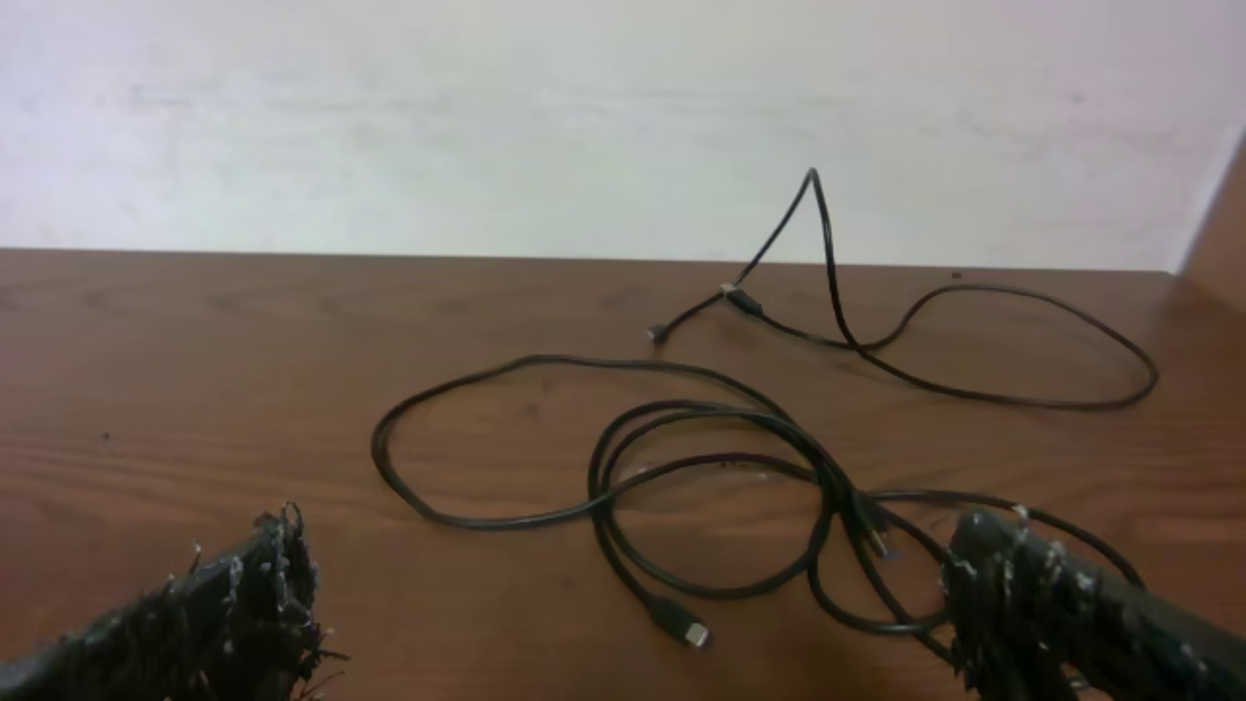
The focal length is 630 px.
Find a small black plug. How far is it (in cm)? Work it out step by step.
Pixel: (676, 622)
Edges: (651, 602), (706, 643)
Apparent span = √((706 − 651)² + (643 − 602)²) = 69 px
Physical span ≈ 2.8 cm
Depth = focal length × physical span / apparent span = 630 × 2.8 / 69 = 25.6 cm
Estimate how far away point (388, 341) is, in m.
0.47
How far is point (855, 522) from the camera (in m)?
0.32
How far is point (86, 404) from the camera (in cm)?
40.2
